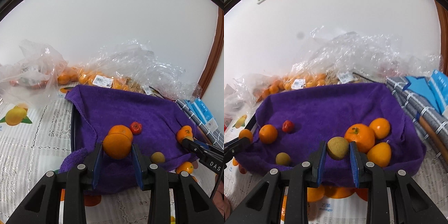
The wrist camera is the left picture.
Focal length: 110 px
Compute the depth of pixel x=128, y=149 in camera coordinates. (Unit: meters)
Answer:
0.110m
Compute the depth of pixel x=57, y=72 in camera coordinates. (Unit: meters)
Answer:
0.238m
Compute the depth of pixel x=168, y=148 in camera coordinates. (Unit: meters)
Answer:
0.193m
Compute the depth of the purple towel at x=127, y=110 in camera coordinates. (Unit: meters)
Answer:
0.264m
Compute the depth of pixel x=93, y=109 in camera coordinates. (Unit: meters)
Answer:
0.227m
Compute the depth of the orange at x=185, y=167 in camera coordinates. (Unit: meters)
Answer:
0.132m
